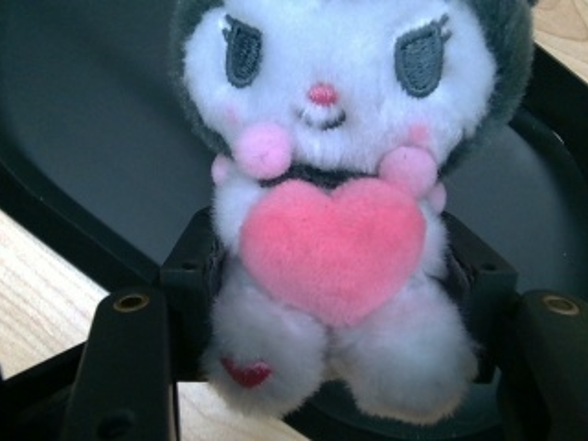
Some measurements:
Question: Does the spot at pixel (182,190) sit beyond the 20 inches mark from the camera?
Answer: No

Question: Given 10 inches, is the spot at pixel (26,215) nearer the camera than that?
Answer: Yes

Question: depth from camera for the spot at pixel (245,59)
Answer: I'd estimate 2.5 inches.

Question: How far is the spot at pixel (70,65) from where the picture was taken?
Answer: Close to 6.5 inches.

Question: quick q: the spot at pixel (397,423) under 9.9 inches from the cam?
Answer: Yes

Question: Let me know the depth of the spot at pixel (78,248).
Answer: About 5.8 inches.

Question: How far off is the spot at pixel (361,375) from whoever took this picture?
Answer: I'd say 2.6 inches.

